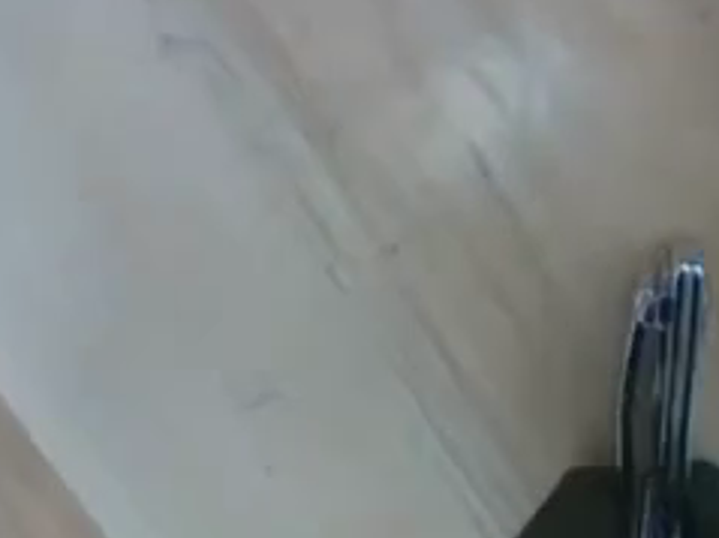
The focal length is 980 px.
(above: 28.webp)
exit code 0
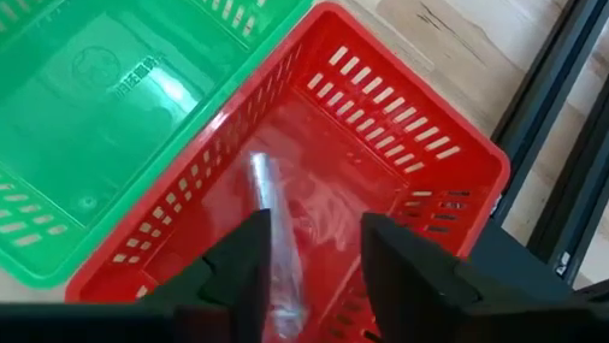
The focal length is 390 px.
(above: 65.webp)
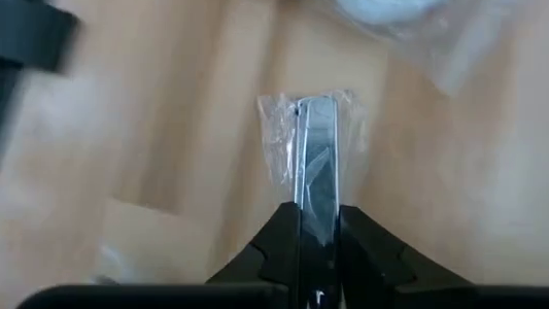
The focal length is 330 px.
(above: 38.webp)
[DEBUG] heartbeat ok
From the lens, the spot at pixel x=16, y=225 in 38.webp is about 12.1cm away.
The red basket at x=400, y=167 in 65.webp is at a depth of 21.7cm.
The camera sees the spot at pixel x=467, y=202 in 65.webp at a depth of 18.2cm.
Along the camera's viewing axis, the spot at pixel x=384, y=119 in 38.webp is 10.3cm out.
